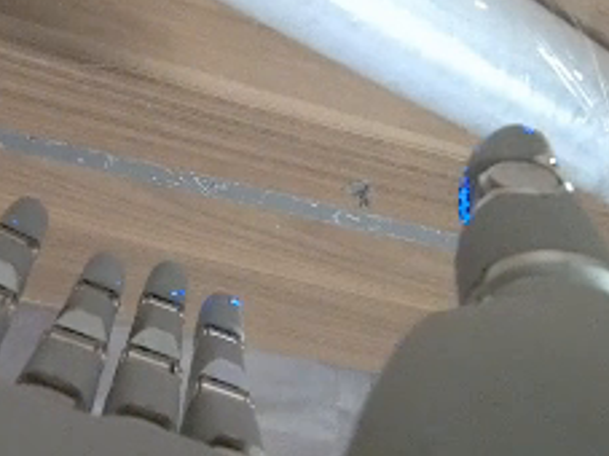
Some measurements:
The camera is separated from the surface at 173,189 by 35.4 cm.
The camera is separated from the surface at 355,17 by 20.1 cm.
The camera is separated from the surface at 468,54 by 22.2 cm.
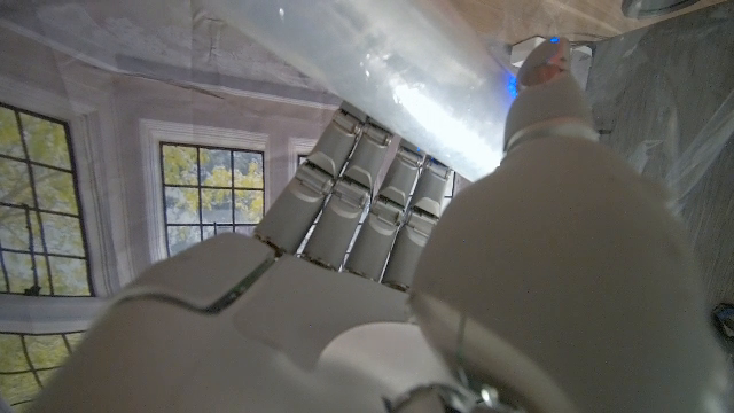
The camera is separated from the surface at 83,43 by 37.9 cm.
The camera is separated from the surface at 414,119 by 10.9 cm.
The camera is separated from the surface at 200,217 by 47.9 cm.
